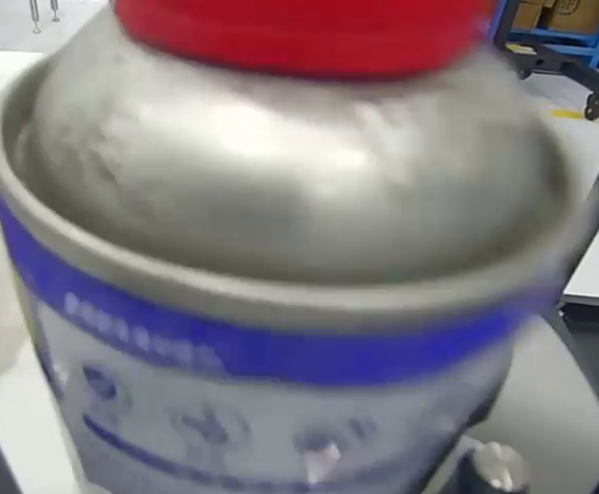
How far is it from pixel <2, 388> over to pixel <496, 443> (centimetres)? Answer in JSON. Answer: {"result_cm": 19.7}
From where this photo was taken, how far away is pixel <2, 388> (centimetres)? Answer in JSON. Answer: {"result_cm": 19.1}
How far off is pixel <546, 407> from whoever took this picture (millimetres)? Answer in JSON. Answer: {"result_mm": 84}
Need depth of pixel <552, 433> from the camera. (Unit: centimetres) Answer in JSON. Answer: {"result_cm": 8.3}
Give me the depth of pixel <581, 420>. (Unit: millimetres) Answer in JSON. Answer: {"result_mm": 84}
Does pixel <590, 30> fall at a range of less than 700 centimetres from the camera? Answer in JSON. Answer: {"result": true}
